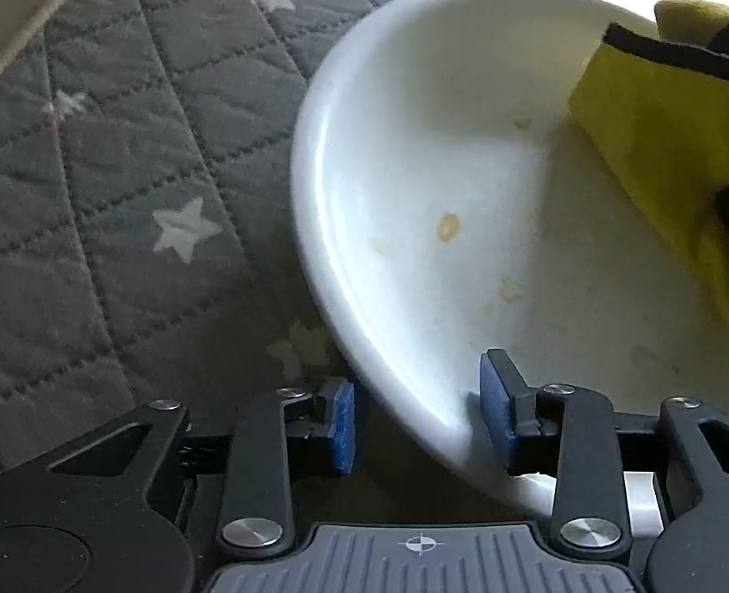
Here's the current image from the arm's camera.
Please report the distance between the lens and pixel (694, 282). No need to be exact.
0.20 meters.

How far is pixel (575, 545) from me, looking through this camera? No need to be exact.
0.06 meters.

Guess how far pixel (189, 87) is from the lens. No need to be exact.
0.22 meters.

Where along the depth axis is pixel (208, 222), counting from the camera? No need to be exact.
0.20 meters.

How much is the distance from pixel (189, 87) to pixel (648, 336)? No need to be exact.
0.21 meters.

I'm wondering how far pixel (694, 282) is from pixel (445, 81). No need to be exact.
0.13 meters.

